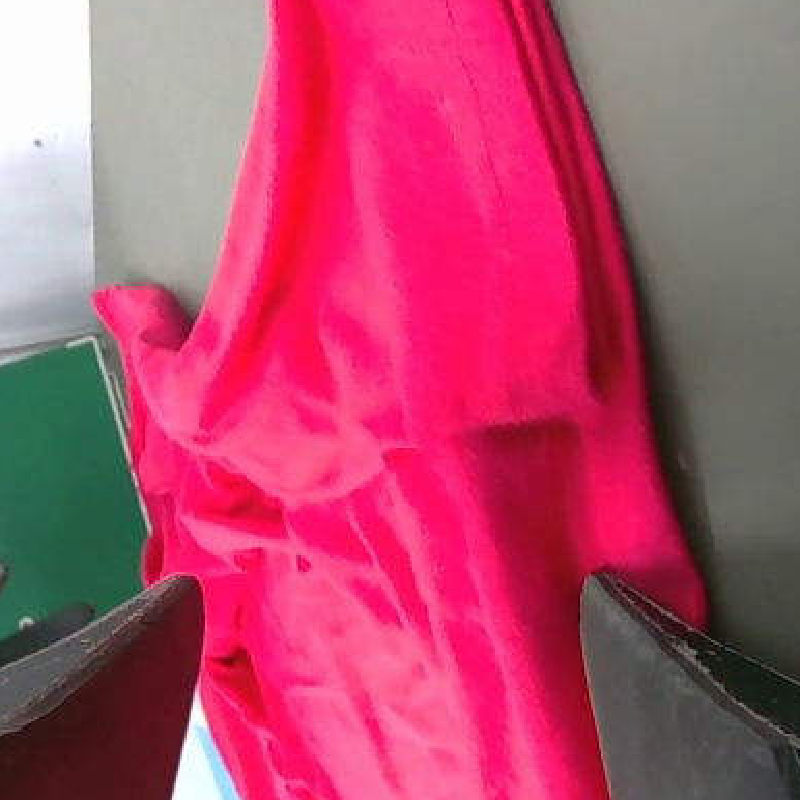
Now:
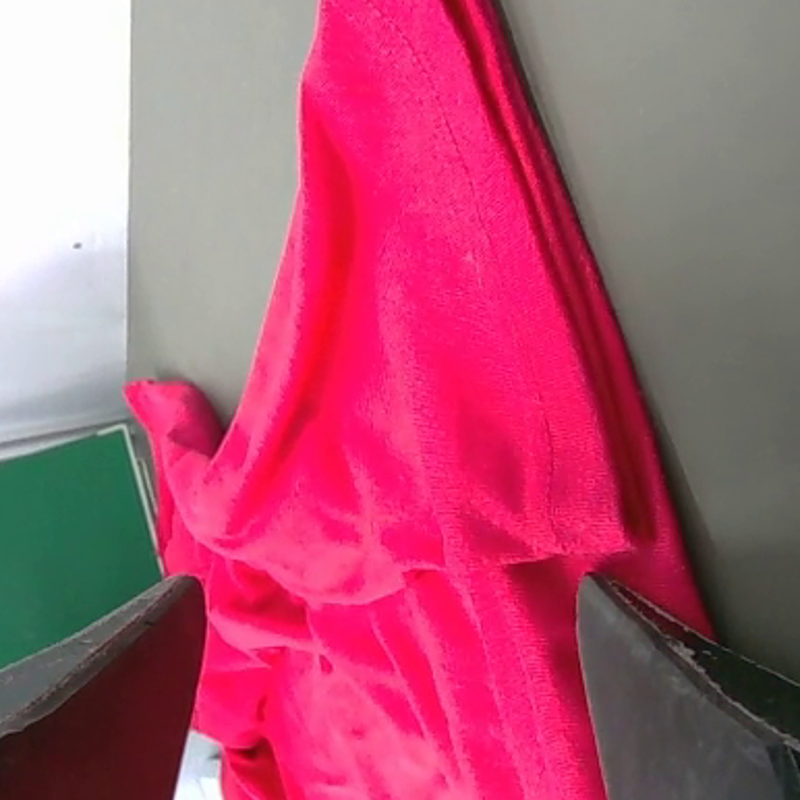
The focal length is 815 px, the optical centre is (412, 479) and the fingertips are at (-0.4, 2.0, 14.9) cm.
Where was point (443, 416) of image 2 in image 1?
[417, 285]
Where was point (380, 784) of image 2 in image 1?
[358, 681]
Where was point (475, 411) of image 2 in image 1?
[451, 279]
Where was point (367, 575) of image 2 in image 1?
[345, 464]
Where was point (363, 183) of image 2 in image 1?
[336, 30]
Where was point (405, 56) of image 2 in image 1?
out of view
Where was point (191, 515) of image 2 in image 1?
[163, 409]
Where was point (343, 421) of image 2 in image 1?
[318, 302]
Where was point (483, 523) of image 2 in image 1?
[457, 393]
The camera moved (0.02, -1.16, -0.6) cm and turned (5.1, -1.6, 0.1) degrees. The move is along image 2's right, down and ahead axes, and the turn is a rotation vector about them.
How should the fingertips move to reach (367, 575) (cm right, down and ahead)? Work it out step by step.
Match in image 1: (345, 464)
Lens distortion: small
With the camera's turn undone = (345, 464) rotated by (-5.1, 1.6, -0.1) degrees = (368, 537)
Shift in y = 537 - 575 = -38 px
Pixels from centre = 537 - 479 = 58 px
Depth = (focal length × move down - pixels from centre × move ahead) / shift = (815 × (-1.16) - 58 × (-0.6)) / (-38) = (-945.4 - (-34.8)) / (-38) = -910.6 / (-38) = 24.0 cm
Right of the camera = (x - centre x) × depth / focal length = (367 - 412) × 24.0 / 815 = -1.3 cm
Down from the camera = (y - centre y) × depth / focal length = (575 - 479) × 24.0 / 815 = 2.8 cm
From the fingertips = (right, down, depth) - fingertips = (-1.3, 2.8, 24.0) - (-0.4, 2.0, 14.9) = (-0.9, 0.8, 9.1) cm
Between the fingers? no
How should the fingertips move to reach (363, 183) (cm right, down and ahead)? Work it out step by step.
Match in image 1: (336, 30)
Lens distortion: small
With the camera's turn undone = (336, 30) rotated by (-5.1, 1.6, -0.1) degrees = (361, 121)
Shift in y = 121 - 183 = -62 px
Pixels from centre = 121 - 479 = -358 px
Depth = (focal length × move down - pixels from centre × move ahead) / shift = (815 × (-1.16) - (-358) × (-0.6)) / (-62) = (-945.4 - 214.8) / (-62) = -1160.2 / (-62) = 18.7 cm
Right of the camera = (x - centre x) × depth / focal length = (363 - 412) × 18.7 / 815 = -1.1 cm
Down from the camera = (y - centre y) × depth / focal length = (183 - 479) × 18.7 / 815 = -6.8 cm
From the fingertips = (right, down, depth) - fingertips = (-1.1, -6.8, 18.7) - (-0.4, 2.0, 14.9) = (-0.7, -8.8, 3.8) cm
Between the fingers? no
